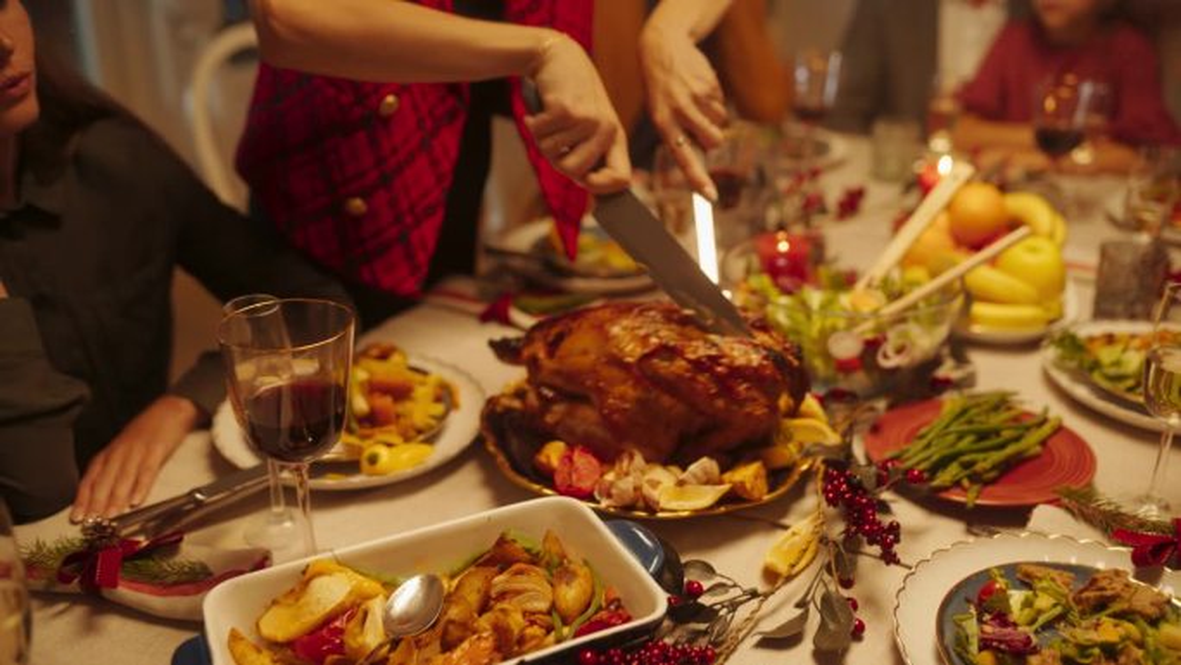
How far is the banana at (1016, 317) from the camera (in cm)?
150.0
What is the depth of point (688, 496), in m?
1.05
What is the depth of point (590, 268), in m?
1.70
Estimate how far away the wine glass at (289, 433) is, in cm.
93.7
